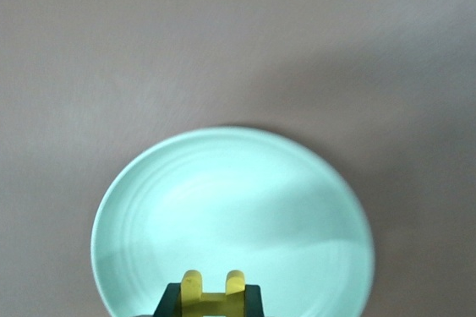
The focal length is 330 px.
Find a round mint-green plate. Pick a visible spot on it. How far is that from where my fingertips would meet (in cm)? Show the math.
Where the fingertips would meet: pixel (212, 312), depth ≈ 16.4 cm
Round mint-green plate: pixel (216, 201), depth ≈ 23.9 cm
Ahead = object depth − fingertip depth = 23.9 − 16.4 = 7.5 cm
Right of the fingertips ≈ -0.2 cm
Down from the fingertips ≈ -5.3 cm
Total distance = √(ahead² + right² + down²) = √(7.5² + (-0.2)² + (-5.3)²) = 9.2 cm
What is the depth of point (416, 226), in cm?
23.8
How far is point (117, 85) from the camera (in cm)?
23.0
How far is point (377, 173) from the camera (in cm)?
23.0
